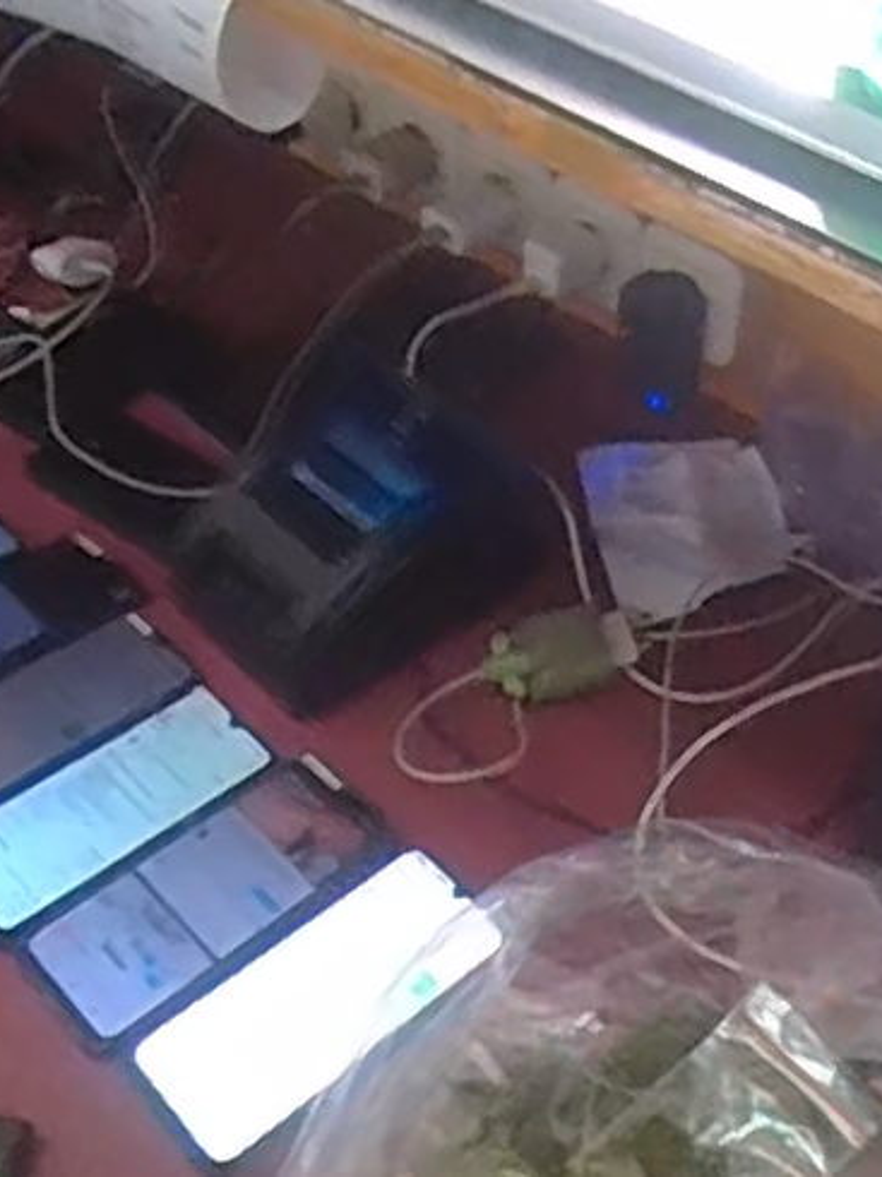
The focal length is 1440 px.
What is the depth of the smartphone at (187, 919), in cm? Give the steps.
Edge pixels: (61, 997), (354, 800)
True span across the line of sight ≈ 17.4 cm
Span in pixels = √((354 − 61)² + (997 − 800)²) = 353 px
Distance = focal length × true span ÷ span in pixels = 1440 × 17.4 ÷ 353 = 71.0 cm
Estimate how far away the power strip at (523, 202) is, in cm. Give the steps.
Edge pixels: (308, 112), (739, 327)
True span across the line of sight ≈ 32.1 cm
Span in pixels = √((739 − 308)² + (327 − 112)²) = 482 px
Distance = focal length × true span ÷ span in pixels = 1440 × 32.1 ÷ 482 = 95.9 cm
